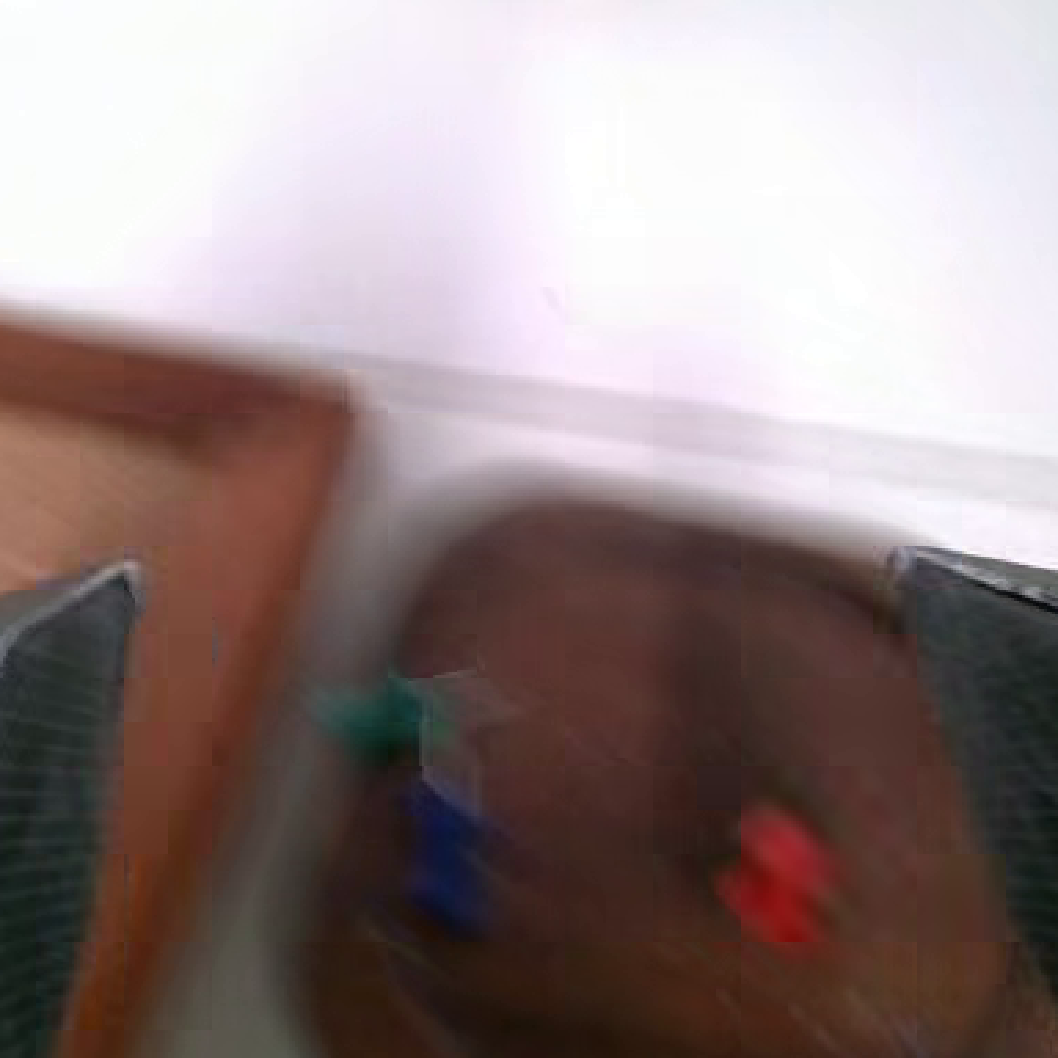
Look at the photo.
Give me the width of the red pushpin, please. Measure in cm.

1.1 centimetres

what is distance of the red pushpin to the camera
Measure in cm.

13.0 centimetres

